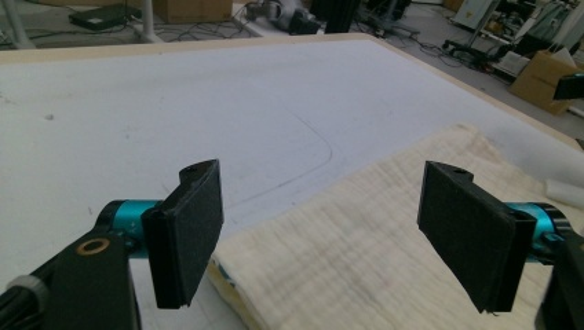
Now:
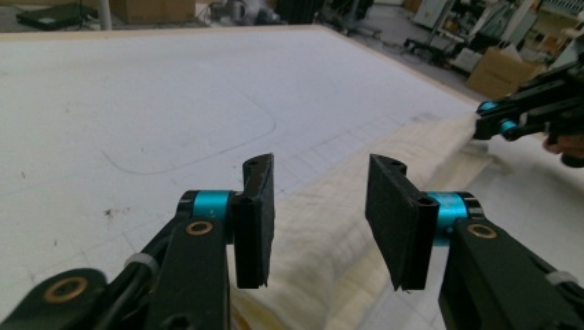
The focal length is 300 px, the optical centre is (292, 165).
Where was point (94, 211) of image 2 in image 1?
hidden
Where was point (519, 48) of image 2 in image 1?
[573, 52]
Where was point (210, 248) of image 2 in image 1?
on the gripper
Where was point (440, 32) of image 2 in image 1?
[482, 33]
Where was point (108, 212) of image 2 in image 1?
hidden
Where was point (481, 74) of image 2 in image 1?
[527, 80]
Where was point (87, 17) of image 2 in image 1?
[131, 17]
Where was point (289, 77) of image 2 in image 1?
[341, 96]
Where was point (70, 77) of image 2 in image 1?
[129, 98]
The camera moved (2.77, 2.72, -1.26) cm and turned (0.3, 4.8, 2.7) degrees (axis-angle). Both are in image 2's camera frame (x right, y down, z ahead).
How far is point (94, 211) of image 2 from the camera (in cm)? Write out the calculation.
Match in image 1: hidden, so can't triangulate
Depth: about 16.6 cm
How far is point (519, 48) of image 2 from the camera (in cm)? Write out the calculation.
Match in image 1: (573, 52)
Lens distortion: small
Corrected for the turn = (573, 52) rotated by (-0.3, -4.8, -2.7) degrees = (524, 50)
Parallax in x = 524 - 519 = 5 px, too small to triangulate
Depth: about 314.4 cm
